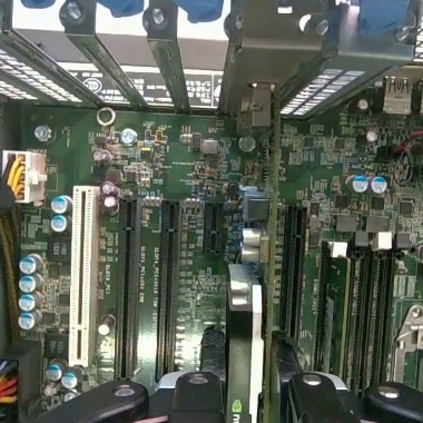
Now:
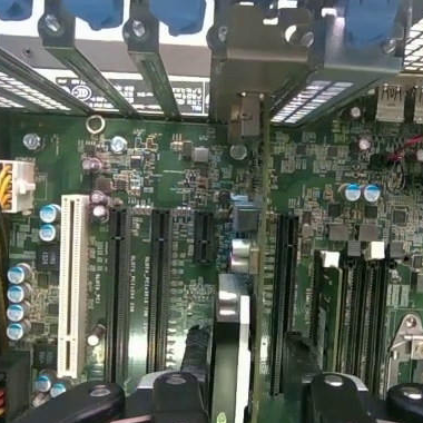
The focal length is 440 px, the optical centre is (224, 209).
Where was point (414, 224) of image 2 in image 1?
[420, 215]
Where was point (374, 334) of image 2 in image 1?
[381, 324]
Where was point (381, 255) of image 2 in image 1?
[388, 245]
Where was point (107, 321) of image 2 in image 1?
[117, 311]
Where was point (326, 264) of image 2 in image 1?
[334, 254]
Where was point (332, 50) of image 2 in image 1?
[345, 38]
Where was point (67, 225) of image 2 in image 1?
[78, 216]
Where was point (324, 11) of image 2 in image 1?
[338, 0]
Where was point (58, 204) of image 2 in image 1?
[69, 195]
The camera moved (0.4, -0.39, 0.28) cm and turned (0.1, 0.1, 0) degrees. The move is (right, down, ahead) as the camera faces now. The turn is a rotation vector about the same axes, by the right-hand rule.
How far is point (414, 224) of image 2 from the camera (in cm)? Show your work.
Same point in image 1: (420, 215)
Lens distortion: small
Corrected for the turn = (420, 215) rotated by (-0.1, -0.1, 0) degrees = (419, 216)
Parallax in y = 216 - 224 = -8 px, too small to triangulate
Depth ≈ 22.1 cm
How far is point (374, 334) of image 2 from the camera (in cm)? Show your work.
Same point in image 1: (381, 324)
Lens distortion: small
Corrected for the turn = (381, 324) rotated by (-0.1, -0.1, 0) degrees = (380, 325)
Parallax in y = 325 - 334 = -9 px, too small to triangulate
Depth ≈ 22.2 cm
